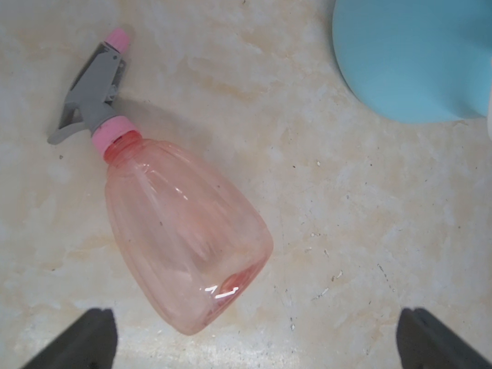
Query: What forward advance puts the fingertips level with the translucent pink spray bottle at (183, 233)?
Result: Still 0.074 metres.
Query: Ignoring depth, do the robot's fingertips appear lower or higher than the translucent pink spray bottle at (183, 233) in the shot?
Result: The robot's fingertips are lower in the shot.
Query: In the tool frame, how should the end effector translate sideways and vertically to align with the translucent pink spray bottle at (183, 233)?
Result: Move the gripper 0.037 metres left and 0.037 metres down.
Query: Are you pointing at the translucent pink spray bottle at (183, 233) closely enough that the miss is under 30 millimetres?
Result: nope
